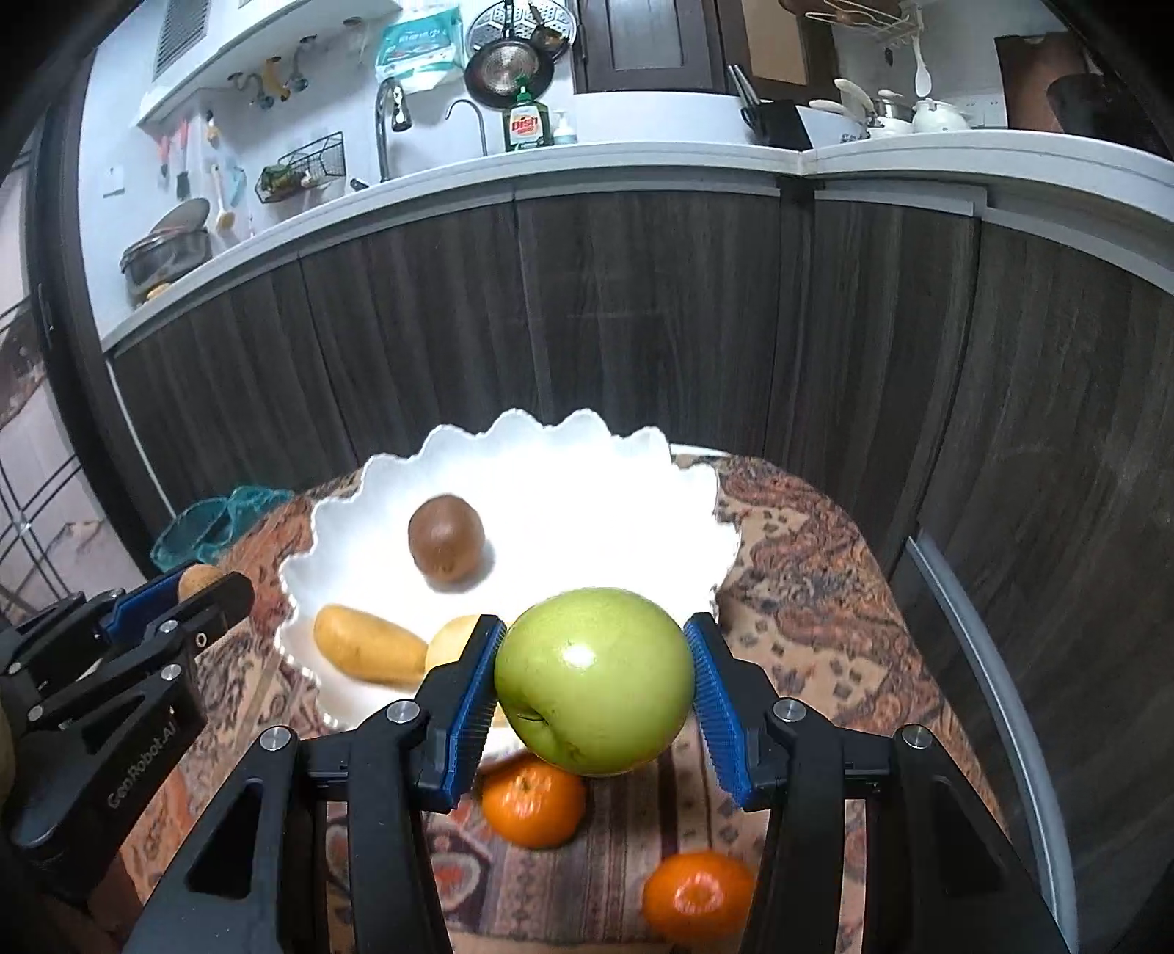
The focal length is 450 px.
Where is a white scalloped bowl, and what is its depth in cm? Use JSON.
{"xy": [577, 505], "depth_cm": 35.0}
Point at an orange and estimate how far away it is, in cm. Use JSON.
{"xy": [532, 803], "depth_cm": 16.0}
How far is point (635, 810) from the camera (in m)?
0.18
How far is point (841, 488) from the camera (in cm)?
55.8
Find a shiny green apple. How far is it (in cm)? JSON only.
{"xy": [593, 671], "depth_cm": 8.9}
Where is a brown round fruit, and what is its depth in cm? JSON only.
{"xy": [446, 534], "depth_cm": 28.4}
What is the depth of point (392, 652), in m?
0.22
